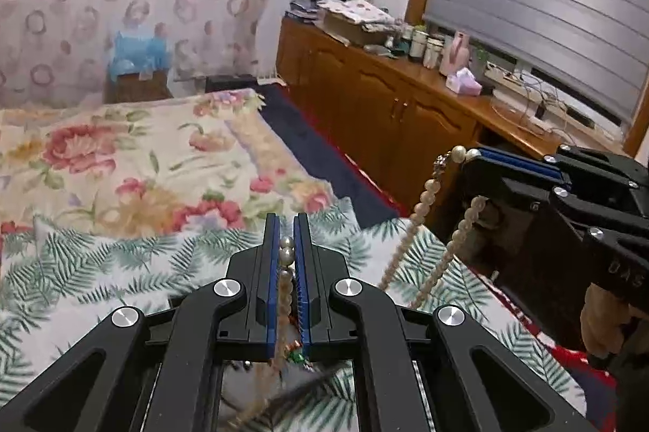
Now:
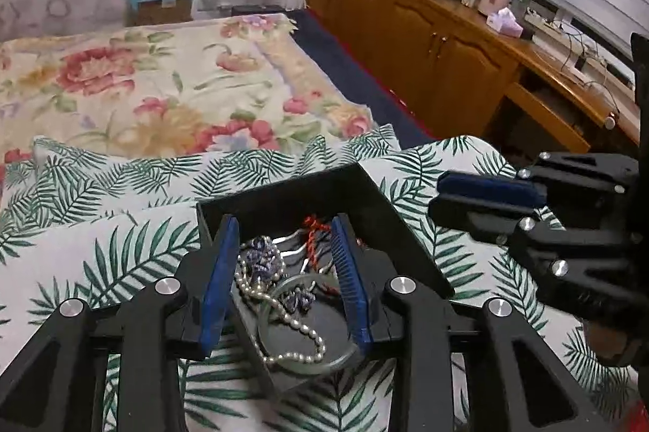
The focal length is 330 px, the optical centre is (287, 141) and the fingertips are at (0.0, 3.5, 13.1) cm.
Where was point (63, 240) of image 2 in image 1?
[73, 313]
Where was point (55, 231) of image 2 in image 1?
[64, 304]
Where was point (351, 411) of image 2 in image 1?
out of view
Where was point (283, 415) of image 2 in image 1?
out of view
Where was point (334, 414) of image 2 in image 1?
out of view
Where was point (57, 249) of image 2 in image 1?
[69, 321]
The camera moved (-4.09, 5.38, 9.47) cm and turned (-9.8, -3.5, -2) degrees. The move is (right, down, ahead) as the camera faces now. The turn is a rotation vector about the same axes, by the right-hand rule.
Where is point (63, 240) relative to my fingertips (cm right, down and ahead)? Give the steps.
Match in image 1: (73, 313)
Lens distortion: too large to triangulate
Estimated depth ~ 21.1 cm
Right of the camera ~ -17.9 cm
Down from the camera ~ 7.9 cm
From the fingertips = (right, down, depth) - fingertips = (-17.9, 7.9, 21.1) - (0.0, 3.5, 13.1) = (-17.9, 4.4, 8.0) cm
If I closed now, would that point be between the fingertips? no
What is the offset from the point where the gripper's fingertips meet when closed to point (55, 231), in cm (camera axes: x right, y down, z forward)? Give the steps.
Match in image 1: (64, 304)
Lens distortion: too large to triangulate
Estimated depth ~ 21.3 cm
Right of the camera ~ -18.9 cm
Down from the camera ~ 7.4 cm
From the fingertips = (right, down, depth) - fingertips = (-18.9, 7.4, 21.3) - (0.0, 3.5, 13.1) = (-18.9, 3.9, 8.2) cm
If I closed now, would that point be between the fingertips? no
